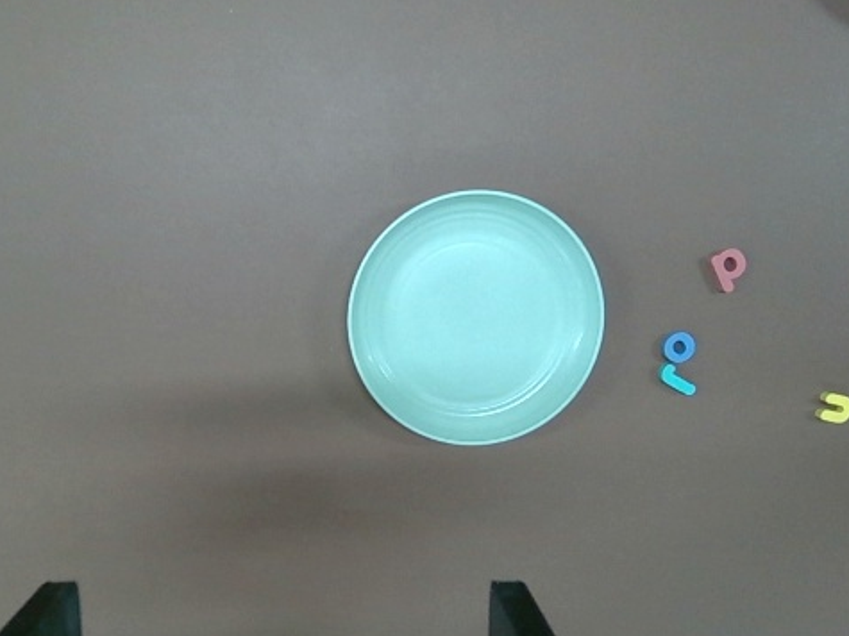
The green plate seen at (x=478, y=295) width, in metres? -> Best guess: 0.196 metres.
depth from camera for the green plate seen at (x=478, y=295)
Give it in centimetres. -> Approximately 54.9 centimetres.
